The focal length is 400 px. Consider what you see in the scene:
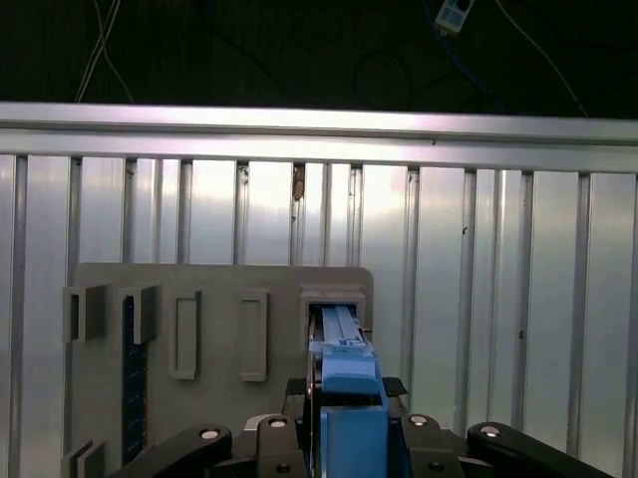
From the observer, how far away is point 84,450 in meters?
0.262

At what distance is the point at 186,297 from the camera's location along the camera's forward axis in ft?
0.860

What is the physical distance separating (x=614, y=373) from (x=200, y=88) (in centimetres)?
112.9

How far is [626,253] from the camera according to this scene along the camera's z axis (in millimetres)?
273

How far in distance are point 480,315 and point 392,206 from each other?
9.9 cm

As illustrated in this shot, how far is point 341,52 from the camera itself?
1.100 meters

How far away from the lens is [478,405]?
27.7 cm

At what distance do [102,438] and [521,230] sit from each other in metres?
0.328

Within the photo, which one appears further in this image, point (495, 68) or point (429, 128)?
point (495, 68)

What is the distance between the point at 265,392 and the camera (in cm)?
26.9

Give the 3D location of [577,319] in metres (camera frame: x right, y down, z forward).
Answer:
(0.184, 0.053, 0.276)

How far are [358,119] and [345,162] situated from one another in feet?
0.101

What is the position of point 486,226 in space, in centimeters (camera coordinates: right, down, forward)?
(11.9, -1.2, 27.6)

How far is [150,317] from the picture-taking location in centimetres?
26.2

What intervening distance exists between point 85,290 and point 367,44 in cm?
107.0

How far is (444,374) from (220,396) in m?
0.156

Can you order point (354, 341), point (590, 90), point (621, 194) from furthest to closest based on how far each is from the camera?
point (590, 90) → point (621, 194) → point (354, 341)

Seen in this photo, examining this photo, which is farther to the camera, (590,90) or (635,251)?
(590,90)

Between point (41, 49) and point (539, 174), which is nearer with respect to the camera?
point (539, 174)

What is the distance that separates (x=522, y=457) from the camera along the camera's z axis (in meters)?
0.099

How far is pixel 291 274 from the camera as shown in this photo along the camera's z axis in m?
0.269

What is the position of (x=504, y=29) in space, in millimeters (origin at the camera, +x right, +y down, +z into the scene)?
(522, -594, 1085)

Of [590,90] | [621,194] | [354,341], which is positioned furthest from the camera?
[590,90]
